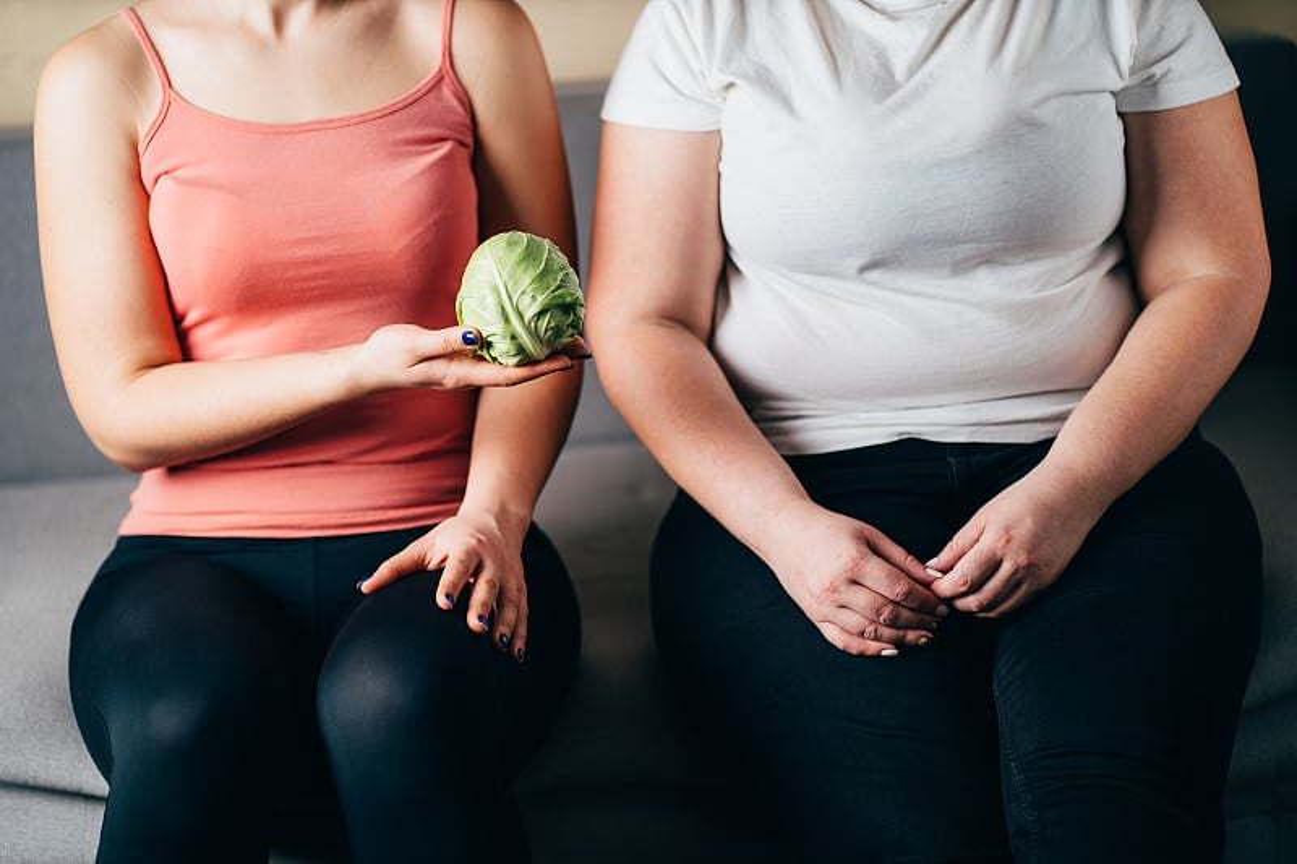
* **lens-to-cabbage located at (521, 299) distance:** 1.70 meters.
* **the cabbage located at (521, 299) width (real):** 0.11 meters.
